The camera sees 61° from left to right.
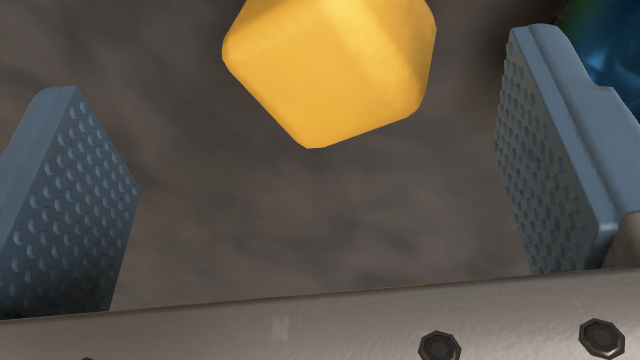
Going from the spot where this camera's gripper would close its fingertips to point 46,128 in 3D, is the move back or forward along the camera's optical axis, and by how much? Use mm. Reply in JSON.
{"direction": "back", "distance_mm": 19}

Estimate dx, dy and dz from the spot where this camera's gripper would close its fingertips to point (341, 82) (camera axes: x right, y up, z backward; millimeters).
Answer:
(10, 10, -7)

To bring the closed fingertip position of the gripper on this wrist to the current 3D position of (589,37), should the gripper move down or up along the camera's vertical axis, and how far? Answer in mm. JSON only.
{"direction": "up", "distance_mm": 20}

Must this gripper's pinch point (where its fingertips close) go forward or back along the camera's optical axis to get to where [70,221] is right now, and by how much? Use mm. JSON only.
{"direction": "back", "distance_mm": 19}

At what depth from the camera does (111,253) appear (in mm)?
128

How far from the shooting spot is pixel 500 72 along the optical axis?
17.7 cm

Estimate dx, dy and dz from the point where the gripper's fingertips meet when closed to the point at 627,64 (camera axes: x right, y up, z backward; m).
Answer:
(0.080, 0.014, -0.001)

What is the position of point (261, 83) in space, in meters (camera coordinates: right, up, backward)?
(-0.016, 0.026, -0.145)

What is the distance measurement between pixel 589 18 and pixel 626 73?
0.02m

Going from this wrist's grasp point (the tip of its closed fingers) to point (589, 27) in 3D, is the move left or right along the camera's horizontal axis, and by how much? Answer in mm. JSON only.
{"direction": "right", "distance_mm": 71}

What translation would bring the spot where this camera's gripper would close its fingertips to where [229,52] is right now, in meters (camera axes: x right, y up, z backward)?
(-0.019, 0.019, -0.012)

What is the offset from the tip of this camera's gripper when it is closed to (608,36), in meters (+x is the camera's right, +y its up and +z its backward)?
(0.074, 0.020, 0.002)

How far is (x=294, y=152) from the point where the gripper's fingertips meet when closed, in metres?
0.10

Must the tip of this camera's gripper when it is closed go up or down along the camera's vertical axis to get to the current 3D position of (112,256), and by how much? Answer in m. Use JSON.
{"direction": "down", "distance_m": 0.033}

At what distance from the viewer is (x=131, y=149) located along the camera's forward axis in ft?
0.85

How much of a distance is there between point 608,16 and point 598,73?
0.01 metres

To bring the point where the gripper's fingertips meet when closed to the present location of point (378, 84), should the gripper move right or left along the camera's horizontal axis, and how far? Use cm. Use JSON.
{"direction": "right", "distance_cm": 2.0}

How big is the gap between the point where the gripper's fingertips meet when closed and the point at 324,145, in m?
0.03

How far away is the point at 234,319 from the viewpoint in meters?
0.07
